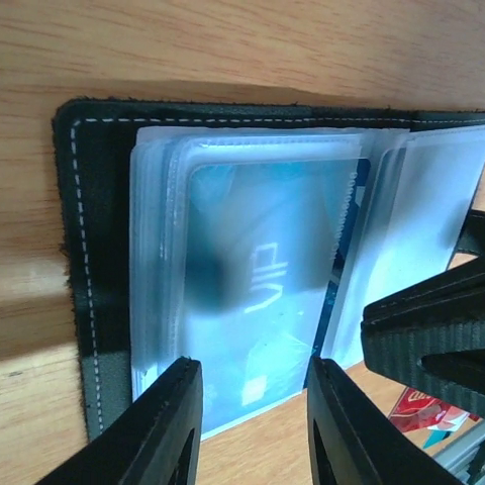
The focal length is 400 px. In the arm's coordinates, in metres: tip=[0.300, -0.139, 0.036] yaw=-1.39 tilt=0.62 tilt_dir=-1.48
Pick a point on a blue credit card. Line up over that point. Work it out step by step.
Blue credit card: pixel (266, 293)
Where the gripper would land: (220, 340)
Error right in the image ≈ 0.014 m
Error up in the image ≈ 0.010 m
Image right, in the arm's axes = (cos(yaw), sin(yaw)) = (cos(-1.39), sin(-1.39)) = (0.180, -0.984)
Image up, in the arm's axes = (-sin(yaw), cos(yaw)) = (0.984, 0.180)
Move = error right * image right + error up * image up = 0.014 * (0.180, -0.984) + 0.010 * (0.984, 0.180) = (0.012, -0.012) m
New position = tip + move = (0.300, -0.139) + (0.012, -0.012) = (0.312, -0.151) m
Distance to move = sqrt(0.012^2 + (-0.012)^2) = 0.017 m
Lined up already (within 0.02 m)? 0.017 < 0.02, so yes
